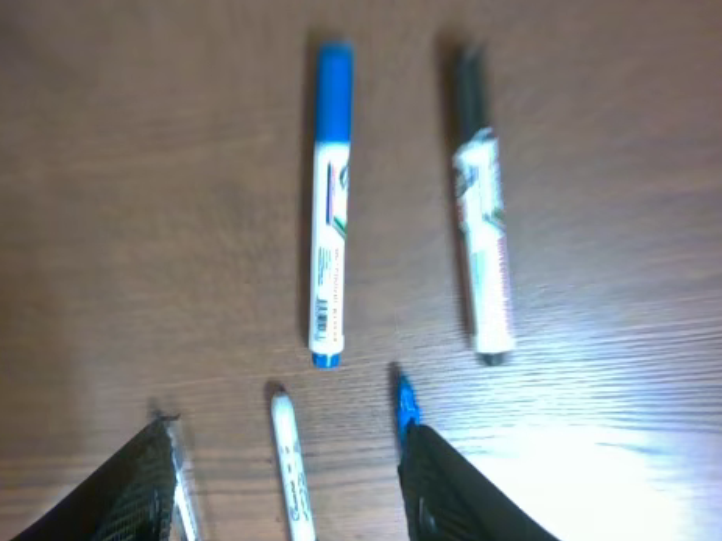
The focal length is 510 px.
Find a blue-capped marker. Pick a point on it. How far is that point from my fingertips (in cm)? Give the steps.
Where the fingertips would meet: at (289, 449), depth ≈ 9.5 cm
Blue-capped marker: at (334, 102), depth ≈ 21.1 cm
Ahead = object depth - fingertip depth = 21.1 - 9.5 = 11.6 cm
Right of the fingertips ≈ 1.9 cm
Down from the fingertips ≈ -10.2 cm
Total distance = √(ahead² + right² + down²) = √(11.6² + 1.9² + (-10.2)²) = 15.6 cm
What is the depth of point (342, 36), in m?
0.22
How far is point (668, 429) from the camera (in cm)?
25.4
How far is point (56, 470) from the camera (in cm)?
27.3
